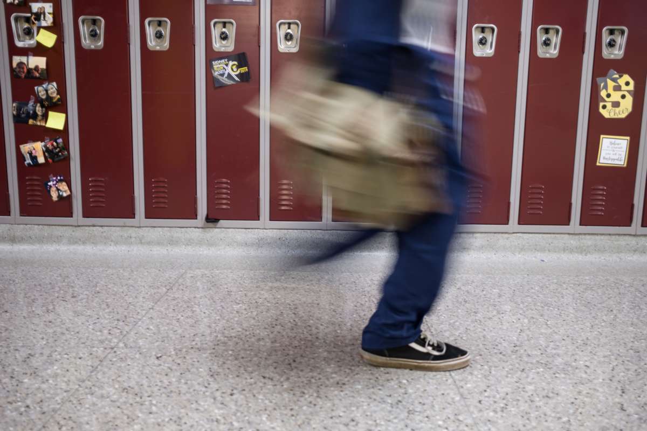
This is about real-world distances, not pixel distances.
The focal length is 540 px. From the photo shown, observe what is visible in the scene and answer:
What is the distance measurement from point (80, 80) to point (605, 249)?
12.0 feet

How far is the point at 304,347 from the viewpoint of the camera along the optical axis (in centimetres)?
199

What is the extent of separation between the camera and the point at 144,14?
346cm

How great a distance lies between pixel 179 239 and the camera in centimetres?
364

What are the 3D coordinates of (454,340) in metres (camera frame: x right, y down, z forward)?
(0.50, 0.48, 2.07)

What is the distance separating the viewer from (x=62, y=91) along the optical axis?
3.55m

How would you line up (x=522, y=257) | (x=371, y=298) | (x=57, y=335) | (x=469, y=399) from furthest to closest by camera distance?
(x=522, y=257), (x=371, y=298), (x=57, y=335), (x=469, y=399)

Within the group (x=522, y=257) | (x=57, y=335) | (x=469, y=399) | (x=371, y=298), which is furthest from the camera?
(x=522, y=257)

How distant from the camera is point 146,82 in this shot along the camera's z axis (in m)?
3.53

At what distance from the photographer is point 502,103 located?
11.6ft

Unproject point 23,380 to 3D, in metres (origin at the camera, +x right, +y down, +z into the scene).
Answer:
(-0.94, 0.52, 1.70)

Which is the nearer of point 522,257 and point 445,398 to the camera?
point 445,398

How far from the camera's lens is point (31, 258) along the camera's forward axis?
3.27m

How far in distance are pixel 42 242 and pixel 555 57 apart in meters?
3.61

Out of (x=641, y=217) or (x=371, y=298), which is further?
(x=641, y=217)

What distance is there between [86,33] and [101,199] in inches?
42.7

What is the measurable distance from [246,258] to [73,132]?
1.45m

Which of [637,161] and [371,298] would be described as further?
[637,161]

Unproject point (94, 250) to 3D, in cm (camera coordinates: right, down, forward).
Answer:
(-149, 23, 352)

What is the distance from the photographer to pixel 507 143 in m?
3.57

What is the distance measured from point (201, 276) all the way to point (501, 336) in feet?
5.13

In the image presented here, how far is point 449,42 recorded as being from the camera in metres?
1.63

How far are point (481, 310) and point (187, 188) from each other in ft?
6.94
